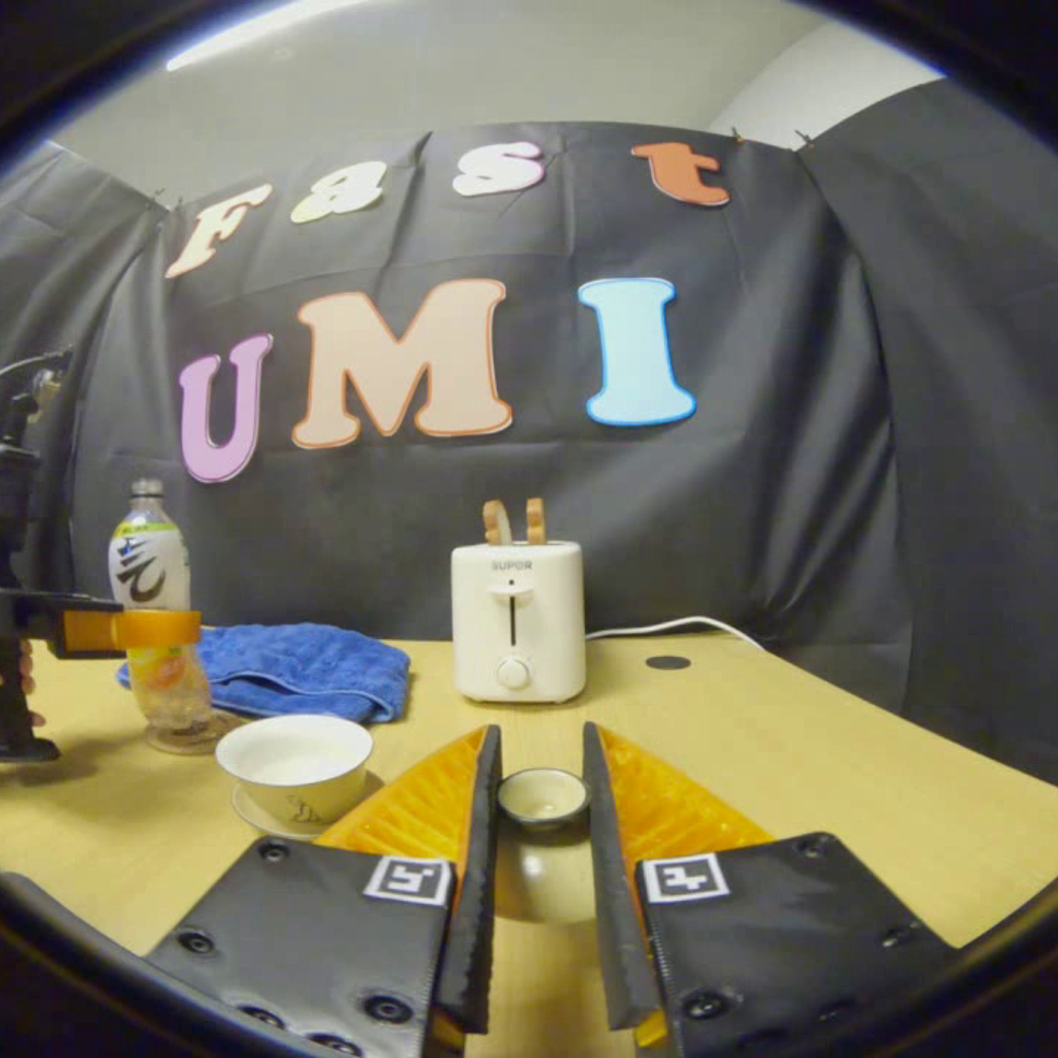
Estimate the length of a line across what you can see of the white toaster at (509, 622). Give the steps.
True size ≈ 13.7 cm
Endpoints: (453, 624), (584, 620)
Apparent size = √((584 − 453)² + (624 − 620)²) = 131 px
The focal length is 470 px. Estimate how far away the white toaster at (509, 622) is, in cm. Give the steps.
Depth = focal length × true size / apparent size = 470 × 13.7 / 131 = 49.2 cm
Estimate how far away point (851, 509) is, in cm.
75.2
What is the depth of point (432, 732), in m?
0.391
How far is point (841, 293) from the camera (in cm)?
72.6
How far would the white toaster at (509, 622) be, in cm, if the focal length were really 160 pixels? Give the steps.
Depth = focal length × true size / apparent size = 160 × 13.7 / 131 = 16.7 cm
